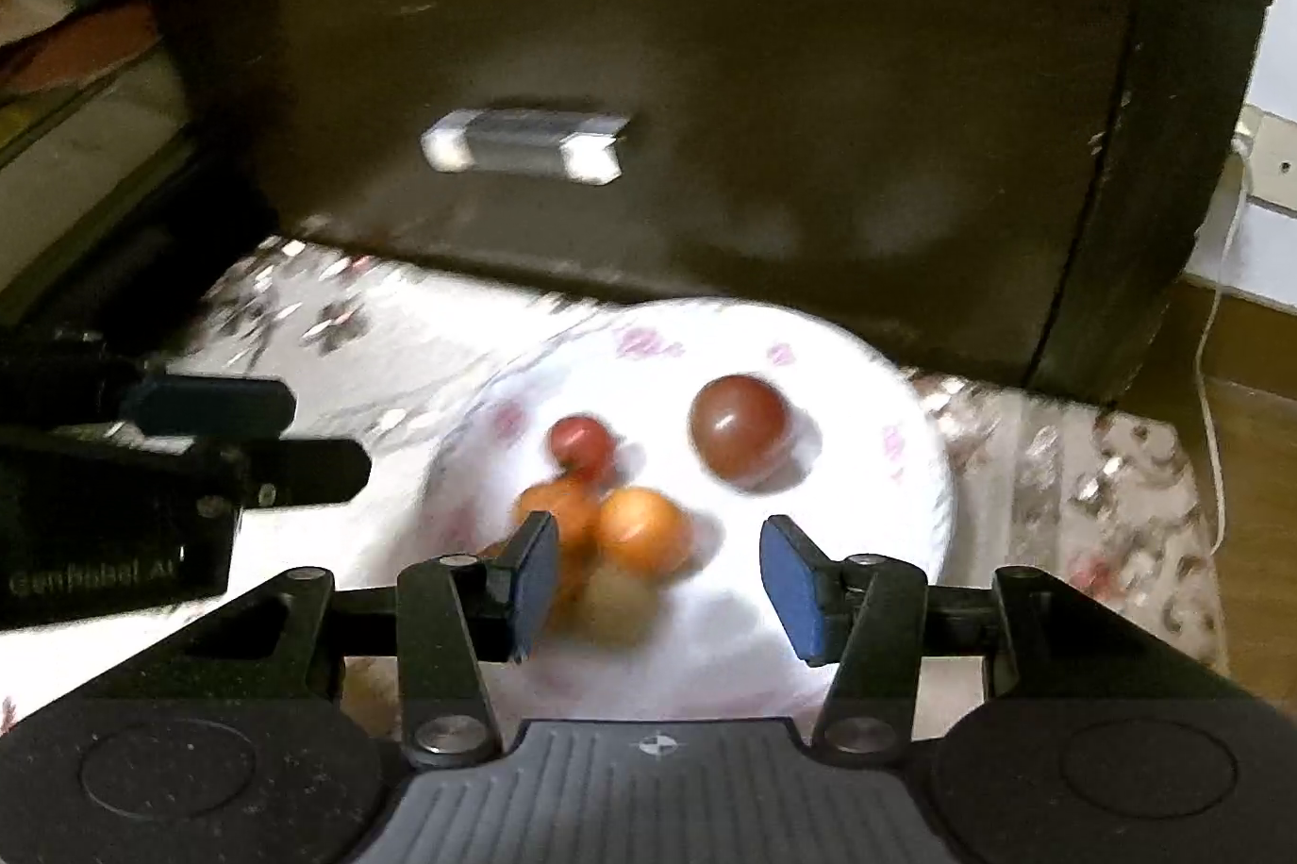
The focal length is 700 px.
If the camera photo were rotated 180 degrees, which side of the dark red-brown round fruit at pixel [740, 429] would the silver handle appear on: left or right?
right
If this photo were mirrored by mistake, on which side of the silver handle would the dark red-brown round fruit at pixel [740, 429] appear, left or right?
left
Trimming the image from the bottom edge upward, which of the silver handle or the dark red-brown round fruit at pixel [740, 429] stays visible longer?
the silver handle
